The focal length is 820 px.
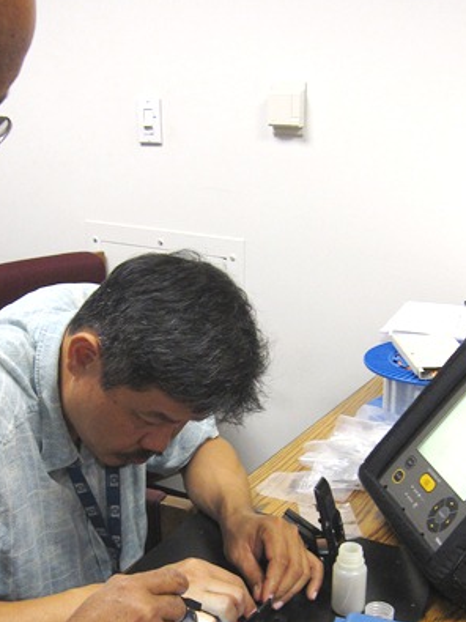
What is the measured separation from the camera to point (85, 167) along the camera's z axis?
254 cm

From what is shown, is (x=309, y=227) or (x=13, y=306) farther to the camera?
(x=309, y=227)

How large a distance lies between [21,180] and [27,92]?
272 mm

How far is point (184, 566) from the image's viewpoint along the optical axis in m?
1.08

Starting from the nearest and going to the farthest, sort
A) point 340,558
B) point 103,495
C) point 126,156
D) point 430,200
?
point 340,558 → point 103,495 → point 430,200 → point 126,156

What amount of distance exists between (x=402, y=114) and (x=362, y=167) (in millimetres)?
156

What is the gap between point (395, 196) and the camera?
82.8 inches

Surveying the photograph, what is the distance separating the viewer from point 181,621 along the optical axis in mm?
965

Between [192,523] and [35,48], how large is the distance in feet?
5.58

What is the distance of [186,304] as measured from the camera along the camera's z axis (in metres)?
1.12

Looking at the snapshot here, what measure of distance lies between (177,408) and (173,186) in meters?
1.38

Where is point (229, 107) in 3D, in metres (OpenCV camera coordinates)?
(-0.01, -0.53, 2.26)

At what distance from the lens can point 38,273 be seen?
2.25 metres

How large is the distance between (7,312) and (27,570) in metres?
0.42

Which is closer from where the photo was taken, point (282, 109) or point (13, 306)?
point (13, 306)

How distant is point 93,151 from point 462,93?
1.08 metres

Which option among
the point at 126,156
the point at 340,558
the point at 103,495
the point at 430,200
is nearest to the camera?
the point at 340,558

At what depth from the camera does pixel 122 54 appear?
238 centimetres

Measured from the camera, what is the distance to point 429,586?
3.75ft

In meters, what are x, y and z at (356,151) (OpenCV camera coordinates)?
(0.30, -0.39, 2.12)

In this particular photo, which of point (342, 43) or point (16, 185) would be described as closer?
point (342, 43)

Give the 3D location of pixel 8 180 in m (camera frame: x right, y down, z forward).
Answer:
(-0.73, -0.42, 2.68)

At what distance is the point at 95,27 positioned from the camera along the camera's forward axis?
2.40 m
